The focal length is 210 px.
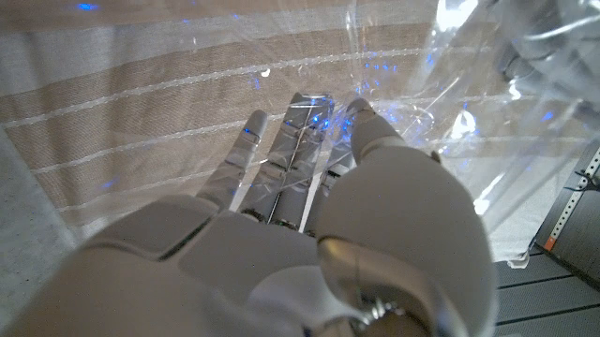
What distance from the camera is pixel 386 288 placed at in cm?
4.7

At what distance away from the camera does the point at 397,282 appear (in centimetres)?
4.6

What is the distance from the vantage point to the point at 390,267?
0.047 metres

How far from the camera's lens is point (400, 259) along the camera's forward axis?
4.7 cm

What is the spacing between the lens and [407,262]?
0.153 ft

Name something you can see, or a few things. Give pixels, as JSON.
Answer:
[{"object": "cellophane", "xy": [469, 103]}]

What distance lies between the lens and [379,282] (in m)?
0.048
